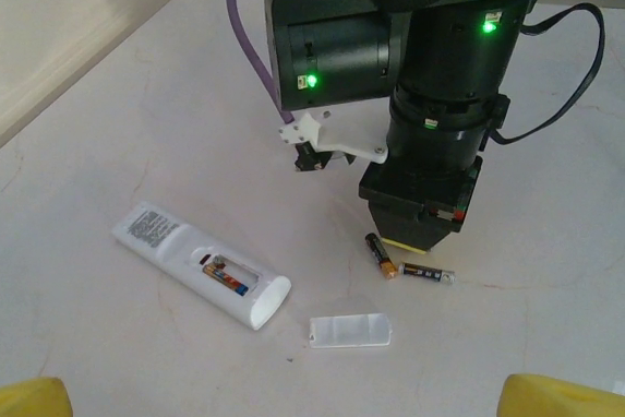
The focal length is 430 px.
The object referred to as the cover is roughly 6 centimetres long.
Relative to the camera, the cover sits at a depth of 33 centimetres.
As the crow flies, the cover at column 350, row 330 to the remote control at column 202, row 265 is 13 centimetres.
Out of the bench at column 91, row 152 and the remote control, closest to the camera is the remote control.
